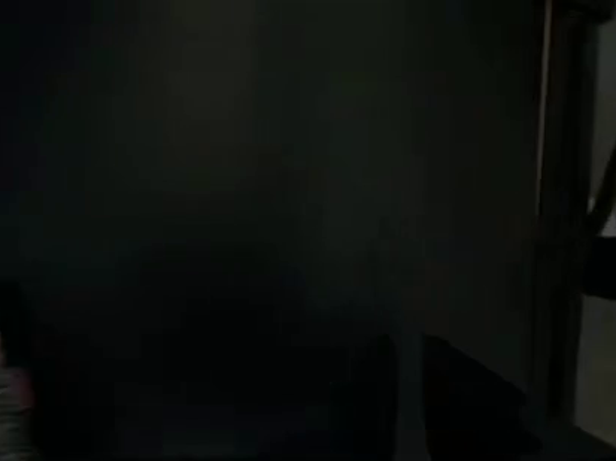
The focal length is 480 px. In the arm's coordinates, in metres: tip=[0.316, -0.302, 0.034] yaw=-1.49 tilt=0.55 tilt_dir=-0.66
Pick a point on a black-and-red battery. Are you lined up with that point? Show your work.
Black-and-red battery: at (0, 381)
Where the gripper would land: (359, 346)
Offset right in the picture ≈ -0.082 m
Offset up in the picture ≈ -0.003 m
Picture right, in the arm's axes = (cos(yaw), sin(yaw)) = (cos(-1.49), sin(-1.49)) = (0.081, -0.997)
Picture up, in the arm's axes = (-sin(yaw), cos(yaw)) = (0.997, 0.081)
Move = offset right × picture right + offset up × picture up = -0.082 × (0.081, -0.997) + (-0.003) × (0.997, 0.081) = (-0.010, 0.082) m
Goal = tip + move = (0.316, -0.302) + (-0.010, 0.082) = (0.306, -0.220) m
Length of the move = √((-0.010)² + 0.082²) = 0.083 m
Lined up (within 0.02 m)? 0.083 ≥ 0.02, so no
